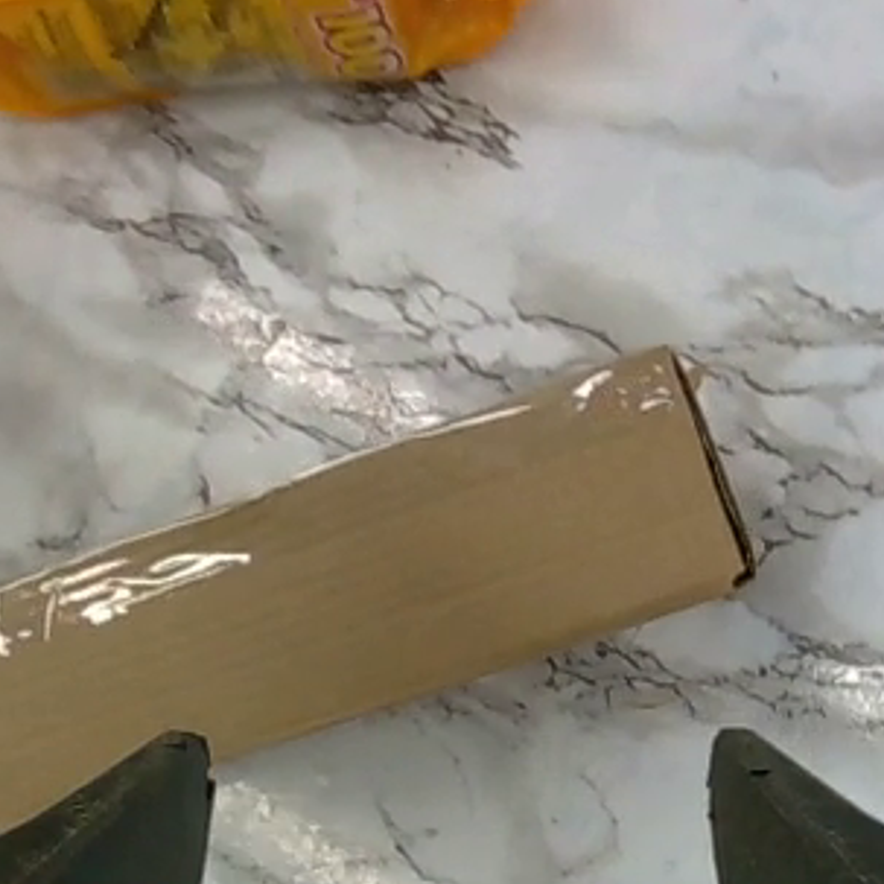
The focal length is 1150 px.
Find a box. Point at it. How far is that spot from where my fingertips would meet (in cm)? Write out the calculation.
Where the fingertips would meet: pixel (456, 759), depth ≈ 14.9 cm
Box: pixel (538, 526), depth ≈ 23.5 cm
Ahead = object depth − fingertip depth = 23.5 − 14.9 = 8.6 cm
Right of the fingertips ≈ 1.3 cm
Down from the fingertips ≈ -3.6 cm
Straight-line distance = √(ahead² + right² + down²) = √(8.6² + 1.3² + (-3.6)²) = 9.4 cm
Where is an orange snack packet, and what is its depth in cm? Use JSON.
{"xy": [33, 4], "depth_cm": 30.2}
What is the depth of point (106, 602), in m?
0.246
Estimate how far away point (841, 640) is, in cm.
31.4
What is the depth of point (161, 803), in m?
0.127
